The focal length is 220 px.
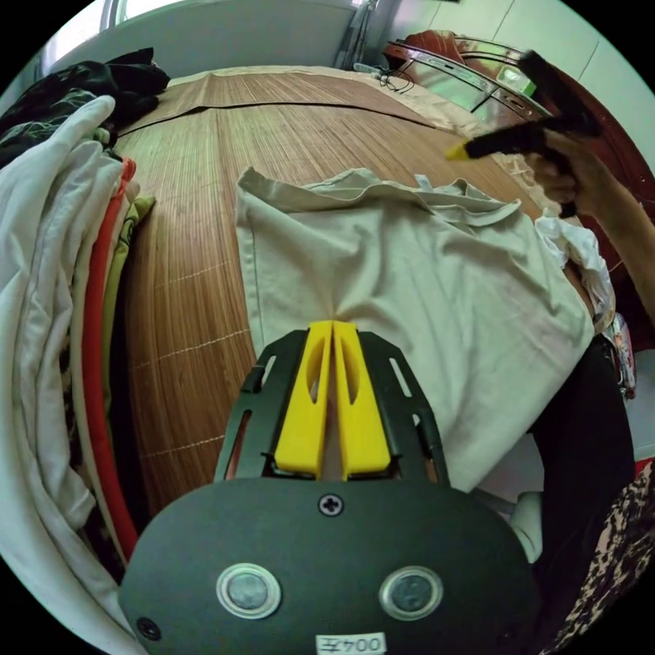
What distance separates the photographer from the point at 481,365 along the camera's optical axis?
0.690 ft

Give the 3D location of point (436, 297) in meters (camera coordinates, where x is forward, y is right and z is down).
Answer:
(0.230, 0.120, -0.034)

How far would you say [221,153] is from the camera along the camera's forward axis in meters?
0.29

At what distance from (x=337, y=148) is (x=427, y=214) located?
228 mm

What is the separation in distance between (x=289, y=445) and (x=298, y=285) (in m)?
0.17

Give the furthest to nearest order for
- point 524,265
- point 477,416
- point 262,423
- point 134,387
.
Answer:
point 524,265, point 477,416, point 134,387, point 262,423

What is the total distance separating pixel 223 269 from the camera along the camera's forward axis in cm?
20.6

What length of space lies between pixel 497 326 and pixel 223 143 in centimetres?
53.2

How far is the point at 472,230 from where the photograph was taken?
302 mm

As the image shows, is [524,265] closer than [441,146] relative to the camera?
Yes

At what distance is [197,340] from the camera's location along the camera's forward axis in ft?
0.58

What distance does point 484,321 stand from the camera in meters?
0.23

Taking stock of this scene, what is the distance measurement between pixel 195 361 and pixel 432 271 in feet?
0.87

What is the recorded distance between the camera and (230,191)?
0.828 ft

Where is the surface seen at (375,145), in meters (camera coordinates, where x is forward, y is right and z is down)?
(0.388, 0.102, -0.394)

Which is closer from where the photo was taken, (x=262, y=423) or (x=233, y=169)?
(x=262, y=423)

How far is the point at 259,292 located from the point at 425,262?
0.19m

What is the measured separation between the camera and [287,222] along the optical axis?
0.741ft

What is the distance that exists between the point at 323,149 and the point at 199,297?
356 mm

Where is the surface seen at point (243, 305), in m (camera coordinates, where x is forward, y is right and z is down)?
(0.195, -0.076, -0.020)

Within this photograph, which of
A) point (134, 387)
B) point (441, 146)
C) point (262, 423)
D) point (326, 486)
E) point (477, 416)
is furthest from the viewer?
point (441, 146)

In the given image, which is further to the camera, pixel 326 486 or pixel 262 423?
pixel 262 423

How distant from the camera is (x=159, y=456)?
0.14 m
